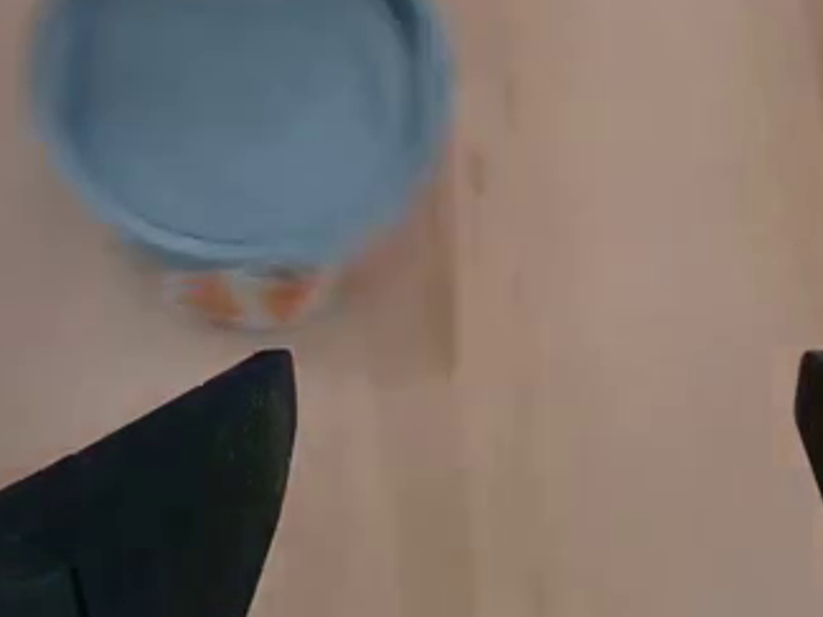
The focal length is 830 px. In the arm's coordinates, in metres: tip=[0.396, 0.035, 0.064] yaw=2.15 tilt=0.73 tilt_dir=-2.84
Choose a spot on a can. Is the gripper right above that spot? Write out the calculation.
Can: pixel (242, 59)
Spot straight below the gripper: (453, 436)
Offset right in the picture ≈ -0.048 m
Offset up in the picture ≈ 0.054 m
Picture right, in the arm's axes = (cos(yaw), sin(yaw)) = (cos(2.15), sin(2.15)) = (-0.547, 0.837)
Picture up, in the arm's axes = (-sin(yaw), cos(yaw)) = (-0.837, -0.547)
Move = offset right × picture right + offset up × picture up = -0.048 × (-0.547, 0.837) + 0.054 × (-0.837, -0.547) = (-0.019, -0.070) m
Goal = tip + move = (0.396, 0.035) + (-0.019, -0.070) = (0.377, -0.035) m
Distance to move = √((-0.019)² + (-0.070)²) = 0.073 m
Lined up (within 0.02 m)? 0.073 ≥ 0.02, so no
